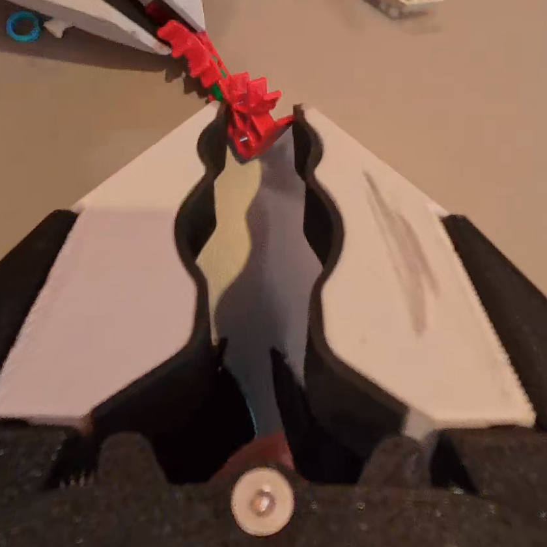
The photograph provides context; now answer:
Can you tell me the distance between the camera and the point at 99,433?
0.222ft

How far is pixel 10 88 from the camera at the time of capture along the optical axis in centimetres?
14.5

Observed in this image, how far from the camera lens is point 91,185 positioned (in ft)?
0.49

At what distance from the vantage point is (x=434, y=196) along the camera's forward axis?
0.533 feet

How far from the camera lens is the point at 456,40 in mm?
162

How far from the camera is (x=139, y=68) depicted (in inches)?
5.90

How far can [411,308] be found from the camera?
0.262 feet

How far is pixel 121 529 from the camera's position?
0.181 ft

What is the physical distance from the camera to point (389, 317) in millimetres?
79

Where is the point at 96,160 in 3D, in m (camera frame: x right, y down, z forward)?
(-0.052, -0.034, 0.149)

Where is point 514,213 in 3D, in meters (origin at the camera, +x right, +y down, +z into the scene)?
(0.076, -0.021, 0.166)
